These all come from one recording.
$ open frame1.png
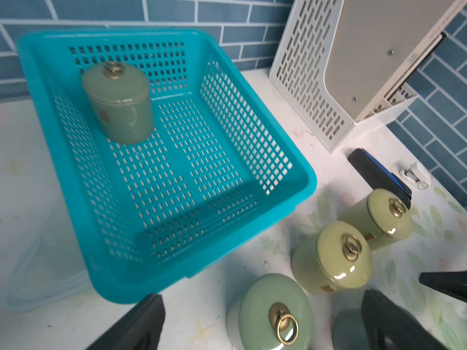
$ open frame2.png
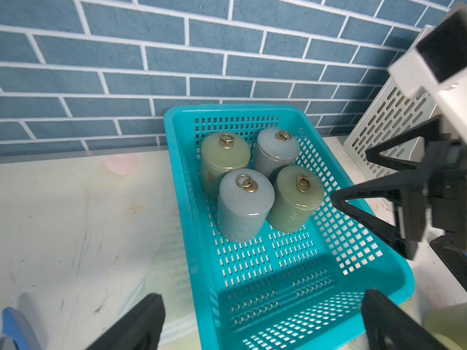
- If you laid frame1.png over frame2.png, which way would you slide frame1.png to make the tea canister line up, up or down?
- Down.
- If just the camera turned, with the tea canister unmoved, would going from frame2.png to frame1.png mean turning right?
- Yes.
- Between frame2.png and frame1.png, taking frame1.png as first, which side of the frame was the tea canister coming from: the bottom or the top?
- The top.
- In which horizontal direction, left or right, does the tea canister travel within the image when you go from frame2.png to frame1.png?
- Left.
